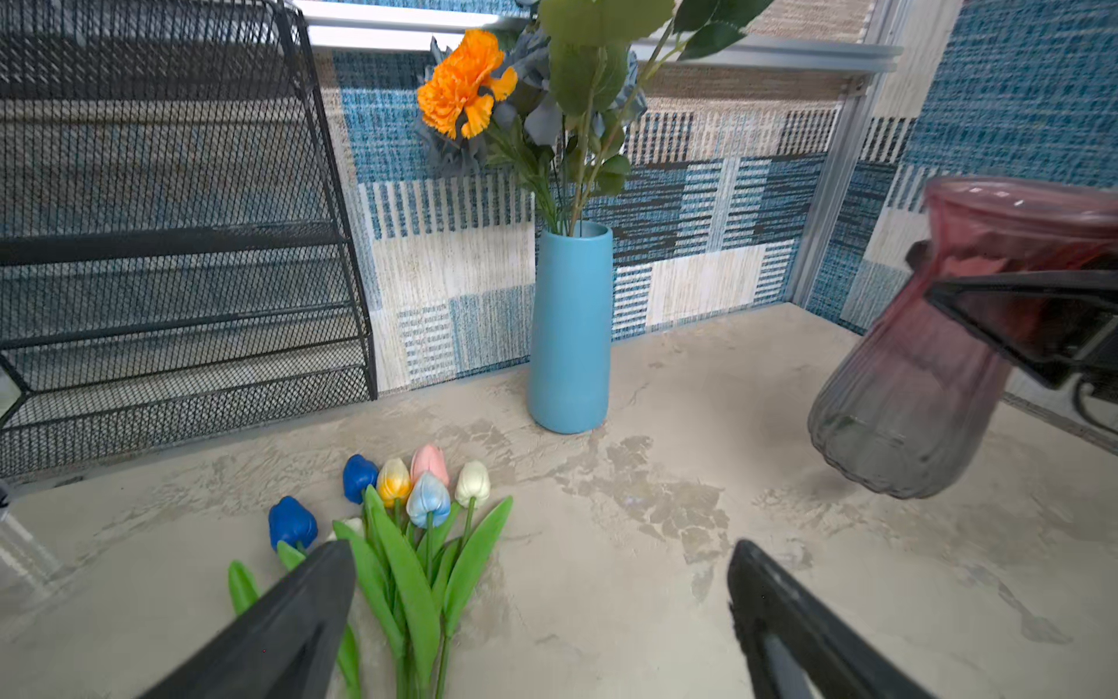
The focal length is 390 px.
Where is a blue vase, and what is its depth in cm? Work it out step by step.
Pixel: (572, 318)
Edge pixels: (533, 325), (611, 329)
Apparent size = √((611 − 533)² + (329 − 325)²) = 78 px
Actual size ≈ 8.3 cm
Distance from the camera = focal length × actual size / apparent size = 390 × 8.3 / 78 = 41.5 cm
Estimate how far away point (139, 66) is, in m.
0.308
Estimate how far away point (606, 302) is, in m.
0.399
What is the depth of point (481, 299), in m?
0.557
